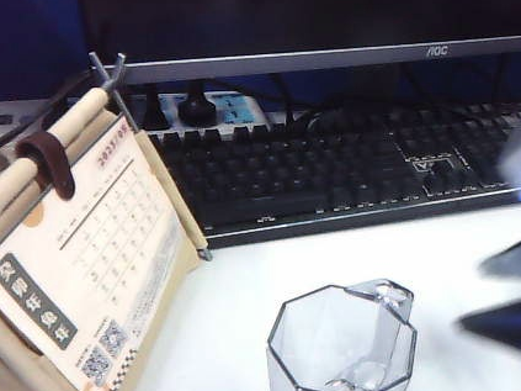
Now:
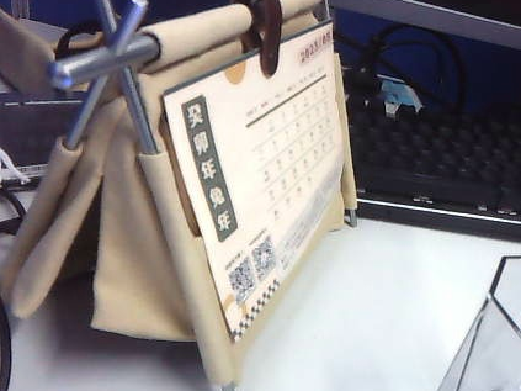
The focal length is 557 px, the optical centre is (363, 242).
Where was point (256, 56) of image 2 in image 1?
[51, 190]
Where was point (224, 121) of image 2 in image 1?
[36, 258]
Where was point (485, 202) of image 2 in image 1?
[321, 206]
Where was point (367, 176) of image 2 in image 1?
[210, 215]
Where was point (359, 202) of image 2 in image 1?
[208, 239]
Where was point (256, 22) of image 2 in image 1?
[43, 162]
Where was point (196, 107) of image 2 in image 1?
[5, 265]
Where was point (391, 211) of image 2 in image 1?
[239, 237]
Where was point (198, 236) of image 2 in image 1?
[41, 355]
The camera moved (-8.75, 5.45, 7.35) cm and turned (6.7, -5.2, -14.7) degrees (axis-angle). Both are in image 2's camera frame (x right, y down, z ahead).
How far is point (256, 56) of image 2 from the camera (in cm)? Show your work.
Same point in image 1: (51, 190)
Lens distortion: small
Without the rotation = (51, 190) rotated by (-6.7, 5.2, 14.7) degrees = (131, 188)
Shift in y = 188 - 56 = 132 px
Pixels from centre = 188 - 242 = -54 px
Depth = (focal length * move down - pixels from centre * move ahead) / shift = (557 * 5.45 - (-54) * 7.35) / 132 = (3035.65 - (-396.9)) / 132 = 3432.55 / 132 = 26.0 cm
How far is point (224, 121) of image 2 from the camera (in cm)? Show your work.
Same point in image 1: (36, 258)
Lens distortion: small
Without the rotation = (36, 258) rotated by (-6.7, 5.2, 14.7) degrees = (98, 247)
Shift in x = 98 - 224 = -126 px
Pixels from centre = 98 - 363 = -265 px
Depth = (focal length * move right - pixels from centre * move ahead) / shift = (557 * (-8.75) - (-265) * 7.35) / (-126) = (-4873.75 - (-1947.75)) / (-126) = -2926 / (-126) = 23.2 cm
